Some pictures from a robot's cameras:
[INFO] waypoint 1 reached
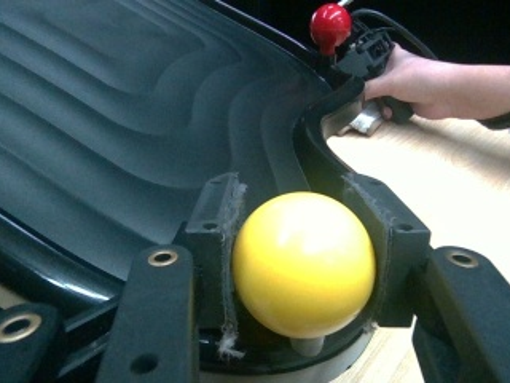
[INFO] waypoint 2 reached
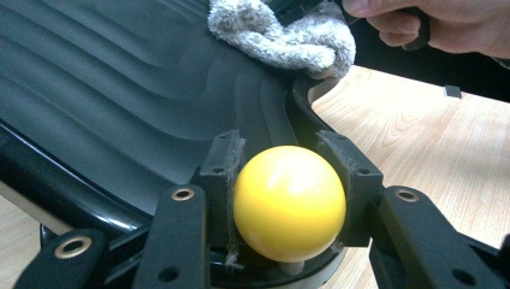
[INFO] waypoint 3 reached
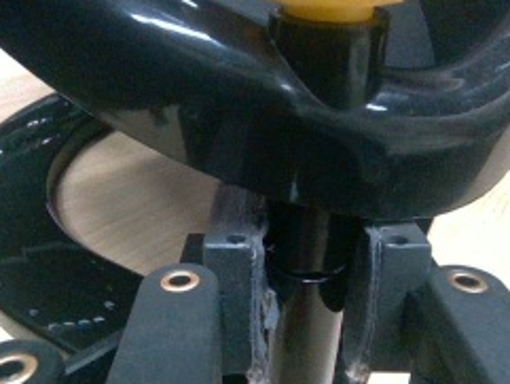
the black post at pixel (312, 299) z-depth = 9cm
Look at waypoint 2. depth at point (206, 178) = 8cm
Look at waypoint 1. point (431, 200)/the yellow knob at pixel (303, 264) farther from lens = point (431, 200)
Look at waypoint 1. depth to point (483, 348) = 5cm
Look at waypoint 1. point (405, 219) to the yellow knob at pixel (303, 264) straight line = 3cm
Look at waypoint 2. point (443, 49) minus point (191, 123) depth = 6cm
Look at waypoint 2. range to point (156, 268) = 5cm
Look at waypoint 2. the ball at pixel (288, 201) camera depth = 7cm
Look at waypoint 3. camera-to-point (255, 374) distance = 8cm
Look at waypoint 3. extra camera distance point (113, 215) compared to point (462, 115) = 15cm
